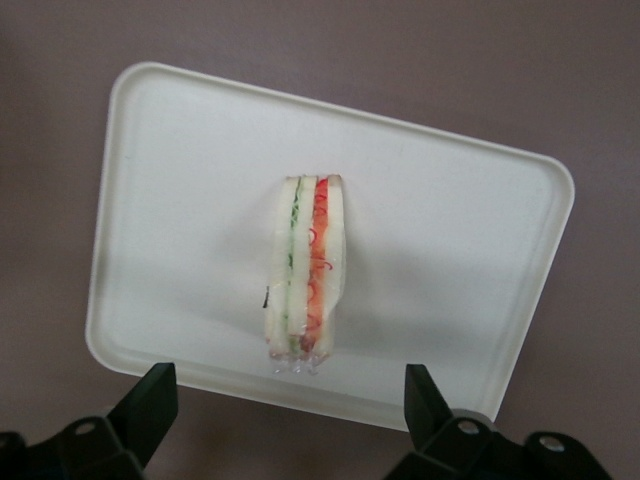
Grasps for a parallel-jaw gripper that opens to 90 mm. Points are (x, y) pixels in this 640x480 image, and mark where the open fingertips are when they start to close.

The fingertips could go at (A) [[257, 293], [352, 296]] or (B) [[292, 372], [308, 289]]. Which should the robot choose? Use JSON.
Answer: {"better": "A", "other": "finger_hits_object"}

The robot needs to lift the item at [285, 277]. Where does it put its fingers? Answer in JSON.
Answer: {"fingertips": [[256, 263], [358, 270]]}

